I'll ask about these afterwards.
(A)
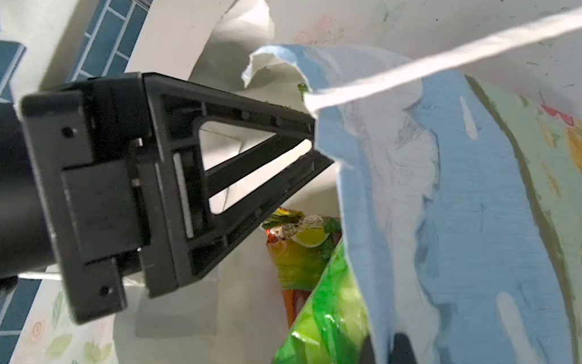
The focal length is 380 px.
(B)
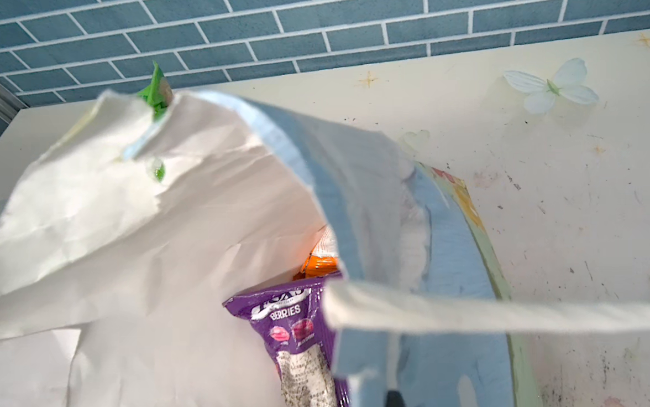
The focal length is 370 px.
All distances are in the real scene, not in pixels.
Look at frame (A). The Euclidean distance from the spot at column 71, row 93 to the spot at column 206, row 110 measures 4.1 cm.
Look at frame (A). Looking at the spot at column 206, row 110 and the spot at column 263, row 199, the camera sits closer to the spot at column 206, row 110.
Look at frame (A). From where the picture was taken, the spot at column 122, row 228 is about 15.5 cm away.
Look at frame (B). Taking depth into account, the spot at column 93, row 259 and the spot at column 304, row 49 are 51.1 cm apart.
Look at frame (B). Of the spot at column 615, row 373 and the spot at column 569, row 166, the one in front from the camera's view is the spot at column 615, row 373.
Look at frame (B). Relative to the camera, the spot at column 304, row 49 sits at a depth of 60.3 cm.
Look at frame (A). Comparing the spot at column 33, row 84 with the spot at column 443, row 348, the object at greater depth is the spot at column 33, row 84.
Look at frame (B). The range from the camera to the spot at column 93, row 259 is 16.2 cm.
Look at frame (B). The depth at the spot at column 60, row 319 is 19.2 cm.
